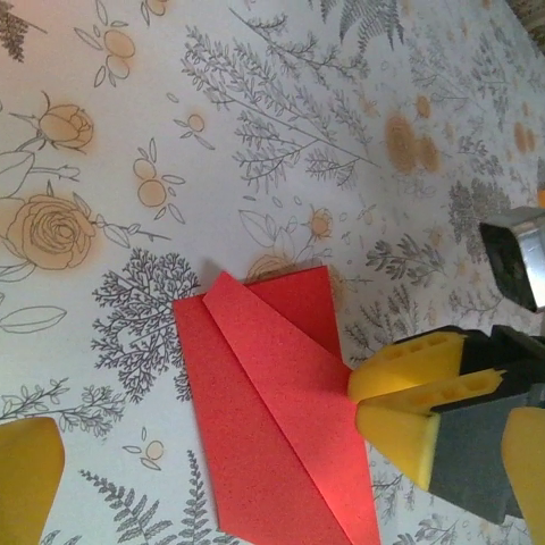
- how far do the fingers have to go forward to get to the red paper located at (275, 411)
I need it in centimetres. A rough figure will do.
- approximately 9cm
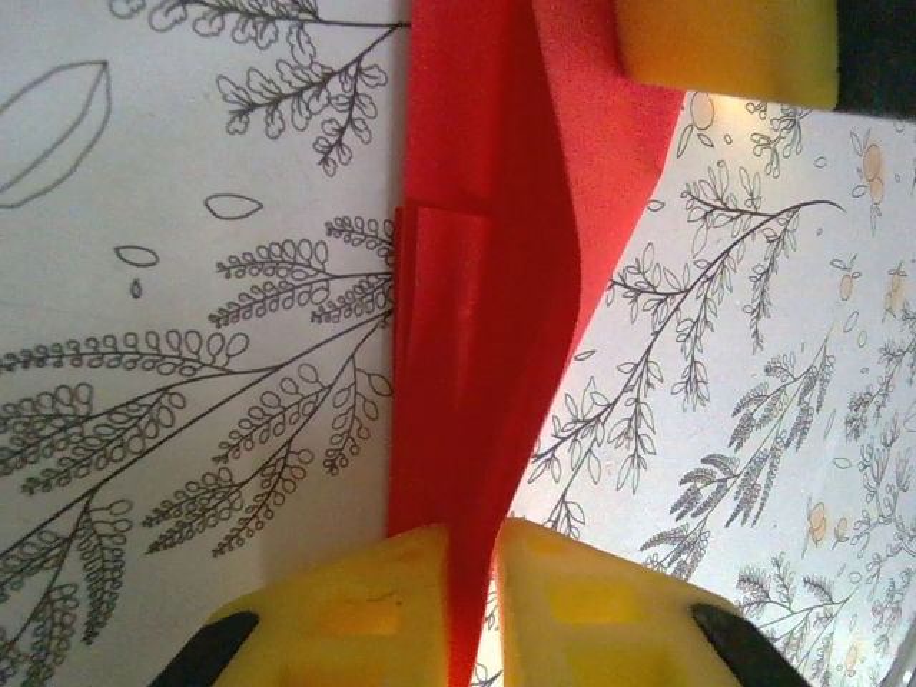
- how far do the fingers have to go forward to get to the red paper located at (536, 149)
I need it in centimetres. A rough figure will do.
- approximately 3cm
